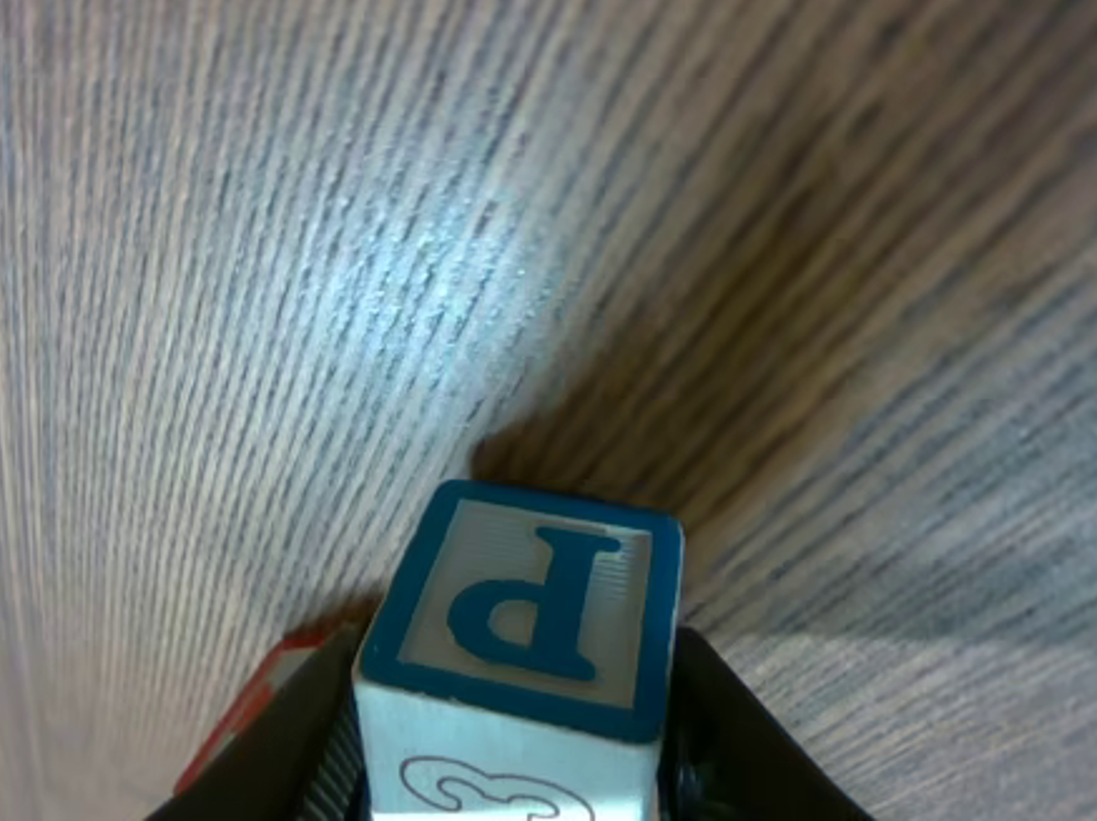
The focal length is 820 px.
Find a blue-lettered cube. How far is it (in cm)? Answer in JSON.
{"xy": [510, 681], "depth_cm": 7.7}
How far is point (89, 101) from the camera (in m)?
0.09
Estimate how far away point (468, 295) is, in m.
0.09
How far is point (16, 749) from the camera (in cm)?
22.9
